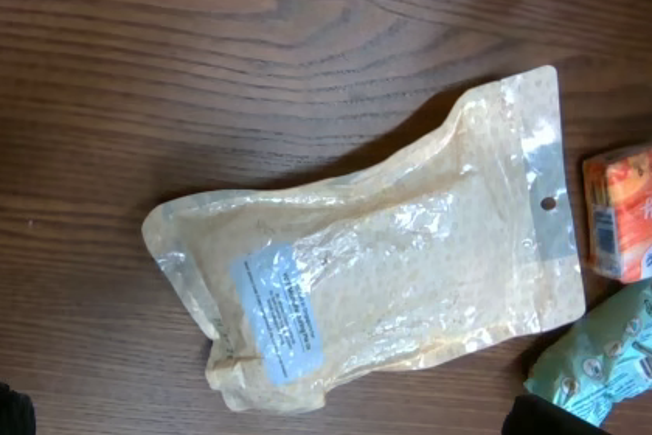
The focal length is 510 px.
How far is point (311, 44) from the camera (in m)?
0.268
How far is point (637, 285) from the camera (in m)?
0.305
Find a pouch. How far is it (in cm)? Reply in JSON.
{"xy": [378, 288], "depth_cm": 26.8}
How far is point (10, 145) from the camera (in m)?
0.262
